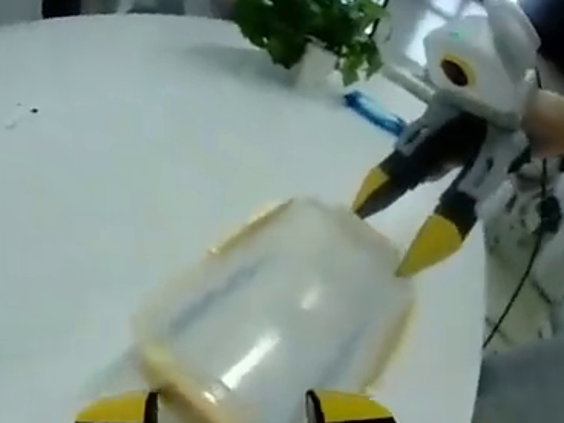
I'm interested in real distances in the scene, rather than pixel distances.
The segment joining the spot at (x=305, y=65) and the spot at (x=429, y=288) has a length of 515 mm.
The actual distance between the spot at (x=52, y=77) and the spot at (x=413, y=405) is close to 604 mm.
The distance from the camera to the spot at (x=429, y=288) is 348 mm.
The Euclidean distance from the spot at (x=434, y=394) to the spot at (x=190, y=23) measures 1174 mm.
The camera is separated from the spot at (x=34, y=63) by 392 mm.
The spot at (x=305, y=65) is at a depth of 651 mm.
